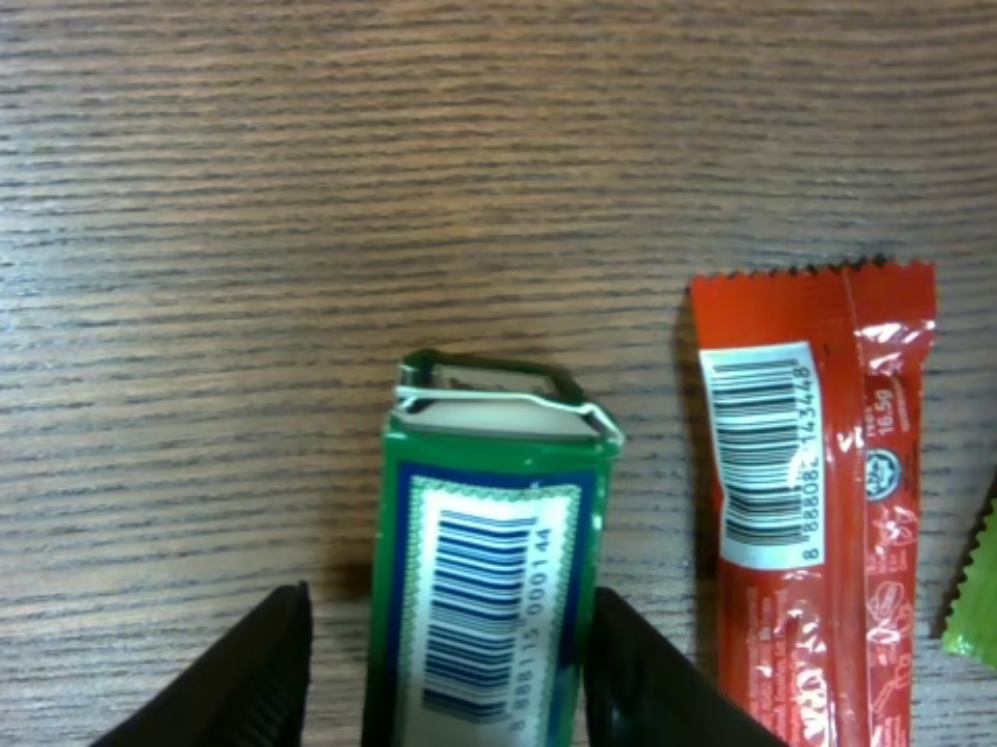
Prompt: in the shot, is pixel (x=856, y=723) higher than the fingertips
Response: No.

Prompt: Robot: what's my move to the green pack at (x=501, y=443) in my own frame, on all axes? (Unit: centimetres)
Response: Right: 0.6 centimetres / up: 3.4 centimetres / back: 1.0 centimetres.

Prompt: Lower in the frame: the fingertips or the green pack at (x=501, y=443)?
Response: The fingertips.

